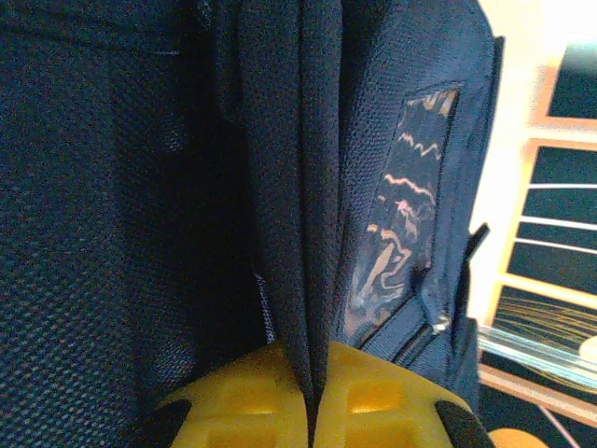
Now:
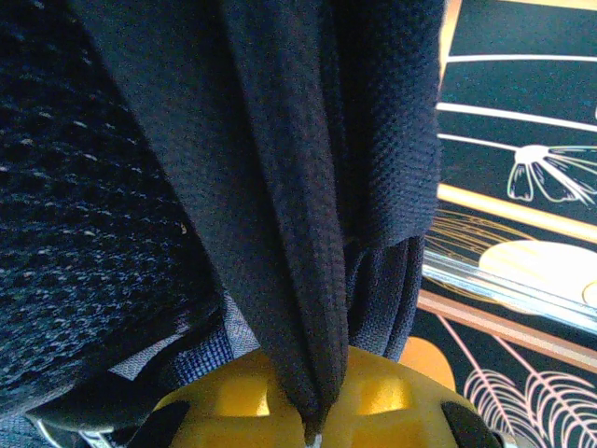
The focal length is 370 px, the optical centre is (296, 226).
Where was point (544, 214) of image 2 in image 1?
out of view
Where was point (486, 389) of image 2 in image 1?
out of view
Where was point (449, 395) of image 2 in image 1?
on the gripper
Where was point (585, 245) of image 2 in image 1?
out of view
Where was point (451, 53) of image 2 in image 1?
[531, 182]
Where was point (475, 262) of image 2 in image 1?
[574, 351]
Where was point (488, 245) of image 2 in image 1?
[587, 336]
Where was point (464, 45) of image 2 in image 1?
[543, 177]
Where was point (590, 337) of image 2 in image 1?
out of view
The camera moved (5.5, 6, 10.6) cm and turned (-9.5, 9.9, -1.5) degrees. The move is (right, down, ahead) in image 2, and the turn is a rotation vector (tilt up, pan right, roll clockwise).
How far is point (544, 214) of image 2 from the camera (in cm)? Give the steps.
In image 1: out of view, so can't triangulate
Estimated depth ≈ 57.3 cm
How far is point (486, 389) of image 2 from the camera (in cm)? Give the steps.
In image 1: out of view, so can't triangulate
Estimated depth ≈ 72.6 cm
